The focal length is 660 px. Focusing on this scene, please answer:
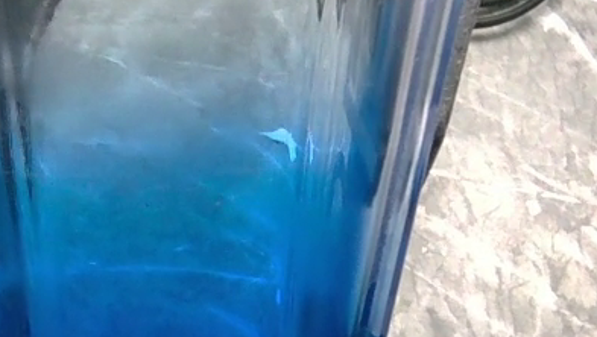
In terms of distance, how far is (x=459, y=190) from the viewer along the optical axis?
0.343 meters

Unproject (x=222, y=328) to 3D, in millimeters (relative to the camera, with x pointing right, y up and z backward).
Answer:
(-9, -19, -77)

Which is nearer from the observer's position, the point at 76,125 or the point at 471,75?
the point at 76,125

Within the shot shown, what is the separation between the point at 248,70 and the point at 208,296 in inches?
1.04

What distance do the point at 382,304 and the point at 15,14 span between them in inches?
2.03

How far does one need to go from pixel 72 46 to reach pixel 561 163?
33.1 cm

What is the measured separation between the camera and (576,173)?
35.6 cm

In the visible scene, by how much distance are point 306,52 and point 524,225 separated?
0.963ft

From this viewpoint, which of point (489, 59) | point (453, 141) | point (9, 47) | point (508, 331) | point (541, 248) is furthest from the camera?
point (489, 59)

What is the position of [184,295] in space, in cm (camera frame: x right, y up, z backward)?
(-1.3, -1.5, -7.5)

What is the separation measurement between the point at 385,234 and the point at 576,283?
0.281 metres

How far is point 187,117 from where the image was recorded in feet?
0.223

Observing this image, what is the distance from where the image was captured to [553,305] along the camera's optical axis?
1.046 feet

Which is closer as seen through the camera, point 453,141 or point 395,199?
point 395,199

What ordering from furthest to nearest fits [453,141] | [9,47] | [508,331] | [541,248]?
1. [453,141]
2. [541,248]
3. [508,331]
4. [9,47]

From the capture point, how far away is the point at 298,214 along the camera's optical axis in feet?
0.239

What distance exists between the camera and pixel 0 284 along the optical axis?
0.234 ft

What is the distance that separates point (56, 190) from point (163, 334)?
0.022 metres

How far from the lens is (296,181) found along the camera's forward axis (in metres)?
0.072

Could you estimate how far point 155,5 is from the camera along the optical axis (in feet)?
0.210

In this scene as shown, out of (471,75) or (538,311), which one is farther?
(471,75)

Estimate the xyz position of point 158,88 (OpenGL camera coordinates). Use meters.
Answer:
(-0.014, 0.008, -0.067)

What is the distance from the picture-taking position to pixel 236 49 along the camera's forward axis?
0.066 m
